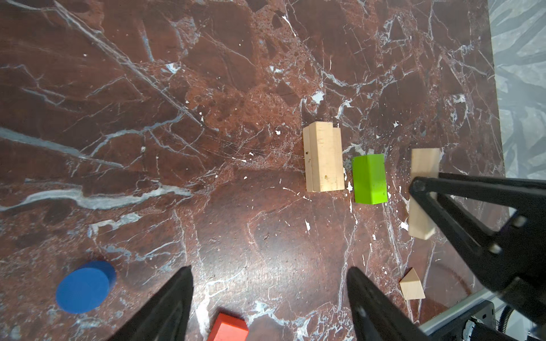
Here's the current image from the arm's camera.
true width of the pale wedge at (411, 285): 30 mm
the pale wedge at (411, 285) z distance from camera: 293 mm
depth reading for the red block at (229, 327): 180 mm
